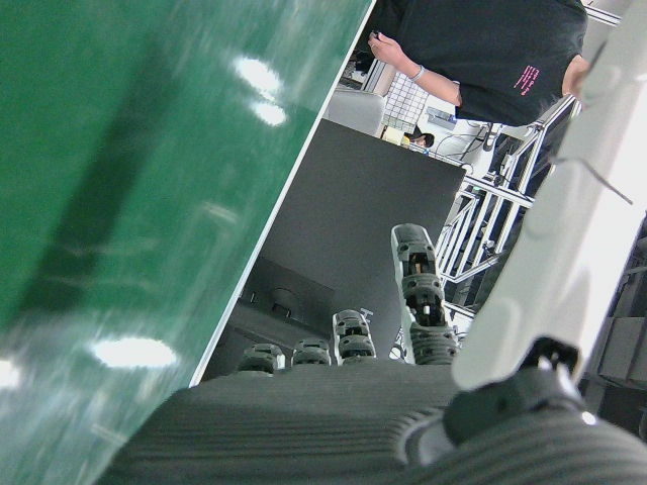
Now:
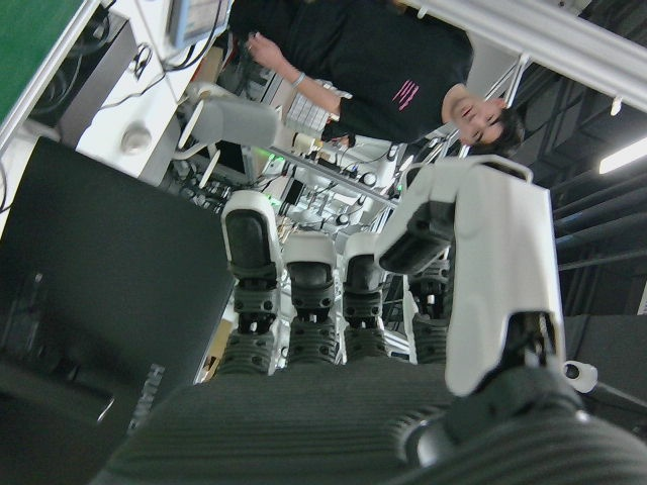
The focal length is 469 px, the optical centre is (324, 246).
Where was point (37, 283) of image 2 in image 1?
hidden
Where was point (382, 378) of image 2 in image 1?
on the gripper
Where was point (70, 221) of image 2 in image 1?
hidden
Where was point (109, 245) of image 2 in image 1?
[321, 193]
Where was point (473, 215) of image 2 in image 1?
moved
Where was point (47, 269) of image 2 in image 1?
hidden
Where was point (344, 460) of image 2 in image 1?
on the gripper
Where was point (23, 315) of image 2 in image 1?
hidden
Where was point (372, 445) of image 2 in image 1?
on the gripper
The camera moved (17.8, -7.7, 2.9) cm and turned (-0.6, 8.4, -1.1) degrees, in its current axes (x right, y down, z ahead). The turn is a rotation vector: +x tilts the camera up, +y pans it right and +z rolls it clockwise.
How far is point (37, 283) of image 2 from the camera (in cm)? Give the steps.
Same point in image 1: hidden, so can't triangulate
Estimated depth ≈ 61.5 cm
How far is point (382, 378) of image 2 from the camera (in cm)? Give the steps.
Same point in image 1: it moves with the camera, so can't triangulate
Estimated depth ≈ 11.0 cm
